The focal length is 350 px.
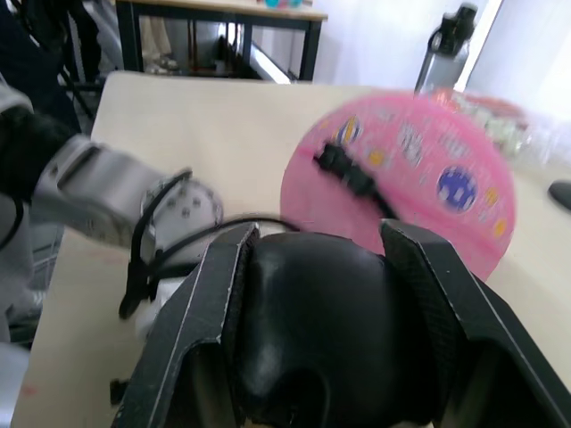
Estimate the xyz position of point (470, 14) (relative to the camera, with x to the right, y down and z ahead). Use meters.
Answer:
(0.370, -0.395, 0.682)

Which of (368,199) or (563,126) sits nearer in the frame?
(368,199)

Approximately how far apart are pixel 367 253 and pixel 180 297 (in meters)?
0.044

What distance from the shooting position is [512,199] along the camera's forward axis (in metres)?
0.229

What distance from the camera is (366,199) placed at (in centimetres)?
20.6

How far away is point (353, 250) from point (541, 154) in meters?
0.603

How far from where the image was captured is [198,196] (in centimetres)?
24.7

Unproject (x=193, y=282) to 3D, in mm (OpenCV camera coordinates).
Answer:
(-18, 14, 69)

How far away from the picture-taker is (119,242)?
239mm

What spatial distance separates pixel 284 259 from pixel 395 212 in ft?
0.484

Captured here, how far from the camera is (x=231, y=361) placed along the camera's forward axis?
62 millimetres

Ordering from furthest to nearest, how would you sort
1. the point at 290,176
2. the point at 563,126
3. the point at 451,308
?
the point at 563,126, the point at 290,176, the point at 451,308

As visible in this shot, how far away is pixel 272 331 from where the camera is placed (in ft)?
0.216

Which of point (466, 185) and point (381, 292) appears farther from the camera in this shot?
point (466, 185)

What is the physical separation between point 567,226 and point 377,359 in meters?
0.528

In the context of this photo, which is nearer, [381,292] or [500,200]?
[381,292]

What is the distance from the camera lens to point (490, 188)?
0.699ft

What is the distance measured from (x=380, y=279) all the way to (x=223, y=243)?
36 mm

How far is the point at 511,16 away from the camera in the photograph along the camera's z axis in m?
0.778

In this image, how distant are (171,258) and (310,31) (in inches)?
56.88

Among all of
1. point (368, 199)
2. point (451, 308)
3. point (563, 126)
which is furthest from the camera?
point (563, 126)

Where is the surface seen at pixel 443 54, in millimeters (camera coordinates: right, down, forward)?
(326, -324, 705)

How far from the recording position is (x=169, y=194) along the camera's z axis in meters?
0.237
